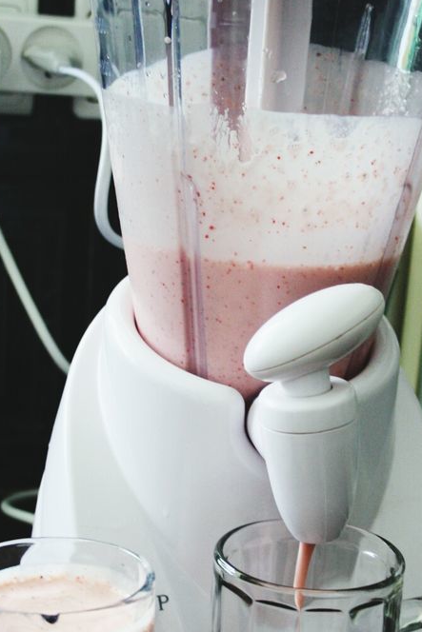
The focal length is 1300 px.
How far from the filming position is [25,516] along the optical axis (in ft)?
3.09

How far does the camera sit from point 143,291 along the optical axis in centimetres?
61

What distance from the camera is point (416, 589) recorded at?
0.61 metres

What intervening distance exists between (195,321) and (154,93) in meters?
0.10

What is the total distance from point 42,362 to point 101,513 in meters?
0.46

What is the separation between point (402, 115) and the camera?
0.61m

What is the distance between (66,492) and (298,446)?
0.42 feet

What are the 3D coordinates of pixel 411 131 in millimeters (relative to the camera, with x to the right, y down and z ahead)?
(93, -86, 610)

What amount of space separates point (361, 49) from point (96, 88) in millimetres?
327

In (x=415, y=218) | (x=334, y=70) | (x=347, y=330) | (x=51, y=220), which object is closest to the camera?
(x=347, y=330)

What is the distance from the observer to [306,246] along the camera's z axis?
1.89 feet

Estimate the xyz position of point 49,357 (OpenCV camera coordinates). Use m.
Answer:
(-0.13, 0.03, 1.04)

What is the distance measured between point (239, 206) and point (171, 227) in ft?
0.12

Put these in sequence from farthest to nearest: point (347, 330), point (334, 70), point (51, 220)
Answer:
point (51, 220)
point (334, 70)
point (347, 330)

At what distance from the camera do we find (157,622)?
0.57m

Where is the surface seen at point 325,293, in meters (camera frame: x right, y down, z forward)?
(0.05, -0.01, 0.52)

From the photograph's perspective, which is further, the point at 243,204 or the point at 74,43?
the point at 74,43

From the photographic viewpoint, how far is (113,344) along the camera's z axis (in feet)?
1.97

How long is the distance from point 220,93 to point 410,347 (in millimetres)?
299

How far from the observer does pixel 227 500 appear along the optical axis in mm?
573

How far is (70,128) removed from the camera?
1.00 metres

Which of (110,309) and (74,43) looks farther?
(74,43)

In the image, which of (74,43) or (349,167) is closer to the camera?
(349,167)
